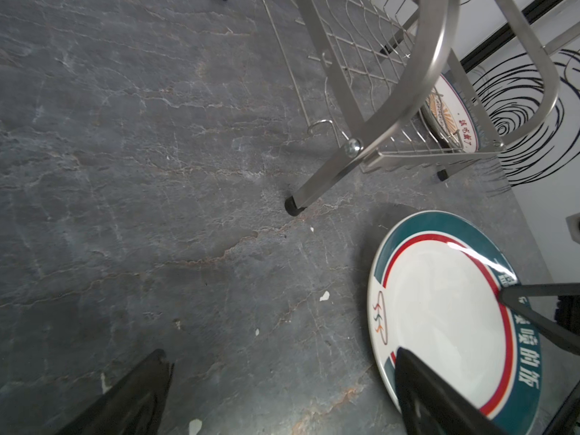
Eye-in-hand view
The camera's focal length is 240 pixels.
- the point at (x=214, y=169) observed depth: 18.3 cm
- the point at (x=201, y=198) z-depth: 17.0 cm
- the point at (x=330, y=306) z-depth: 19.9 cm
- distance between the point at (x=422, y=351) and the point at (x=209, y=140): 25.4 cm
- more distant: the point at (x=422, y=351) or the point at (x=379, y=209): the point at (x=379, y=209)
